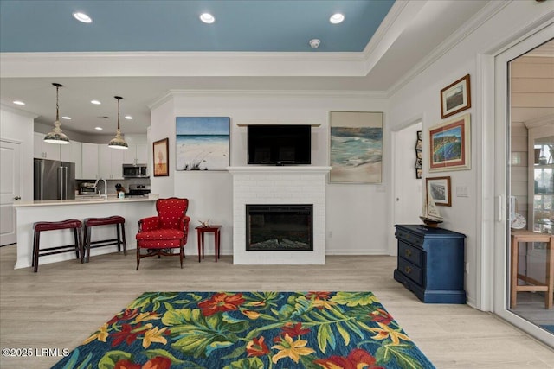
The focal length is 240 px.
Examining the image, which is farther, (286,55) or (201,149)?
(201,149)

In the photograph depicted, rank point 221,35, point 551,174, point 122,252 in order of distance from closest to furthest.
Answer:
1. point 551,174
2. point 221,35
3. point 122,252

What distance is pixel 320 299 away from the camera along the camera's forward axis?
2.53m

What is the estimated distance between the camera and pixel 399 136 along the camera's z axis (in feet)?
13.8

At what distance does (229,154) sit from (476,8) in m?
3.50

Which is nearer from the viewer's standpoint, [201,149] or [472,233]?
[472,233]

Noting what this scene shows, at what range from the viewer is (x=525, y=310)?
81.4 inches

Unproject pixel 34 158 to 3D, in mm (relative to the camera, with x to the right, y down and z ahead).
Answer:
(-5572, -596, 5477)

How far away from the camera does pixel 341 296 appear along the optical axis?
102 inches

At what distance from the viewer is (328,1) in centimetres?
244

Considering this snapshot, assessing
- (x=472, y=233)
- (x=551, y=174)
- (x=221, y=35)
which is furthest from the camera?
(x=221, y=35)

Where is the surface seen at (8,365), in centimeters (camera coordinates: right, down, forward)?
(-182, 123, 162)

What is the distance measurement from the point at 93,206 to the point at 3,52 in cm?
249

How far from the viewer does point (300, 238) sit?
3.78 meters

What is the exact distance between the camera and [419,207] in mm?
4344

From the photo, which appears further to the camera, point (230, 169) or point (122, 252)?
point (122, 252)

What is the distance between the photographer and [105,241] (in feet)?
13.7

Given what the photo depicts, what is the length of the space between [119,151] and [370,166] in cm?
686

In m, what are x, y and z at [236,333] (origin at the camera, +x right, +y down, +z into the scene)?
(-0.33, 1.23, 1.97)

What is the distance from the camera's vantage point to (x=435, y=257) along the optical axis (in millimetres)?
2475

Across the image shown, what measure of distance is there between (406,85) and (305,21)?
1931 mm

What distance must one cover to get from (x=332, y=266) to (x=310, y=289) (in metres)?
0.91

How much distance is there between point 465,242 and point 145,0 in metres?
4.11
